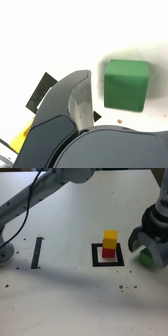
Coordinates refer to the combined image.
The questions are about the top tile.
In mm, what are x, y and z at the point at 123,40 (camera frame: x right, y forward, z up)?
(43, 145, 47)

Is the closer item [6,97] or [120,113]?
[120,113]

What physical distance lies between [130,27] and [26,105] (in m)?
0.213

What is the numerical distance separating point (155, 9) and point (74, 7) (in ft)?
0.267

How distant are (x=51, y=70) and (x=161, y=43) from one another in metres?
0.140

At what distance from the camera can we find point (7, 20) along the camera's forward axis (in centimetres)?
18.1

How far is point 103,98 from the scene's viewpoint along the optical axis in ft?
0.621

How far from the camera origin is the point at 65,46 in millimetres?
171

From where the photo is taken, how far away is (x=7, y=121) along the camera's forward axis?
0.301m

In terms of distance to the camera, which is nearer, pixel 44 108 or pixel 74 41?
pixel 44 108

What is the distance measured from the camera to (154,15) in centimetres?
12.5

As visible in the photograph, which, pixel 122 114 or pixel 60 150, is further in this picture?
pixel 122 114

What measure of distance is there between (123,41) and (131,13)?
1.09 inches

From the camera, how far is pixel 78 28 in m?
0.155

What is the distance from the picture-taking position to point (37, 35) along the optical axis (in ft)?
0.580

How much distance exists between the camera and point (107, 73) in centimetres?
12.8

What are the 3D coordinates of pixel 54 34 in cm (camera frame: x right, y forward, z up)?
(-3.6, 16.8, 6.1)
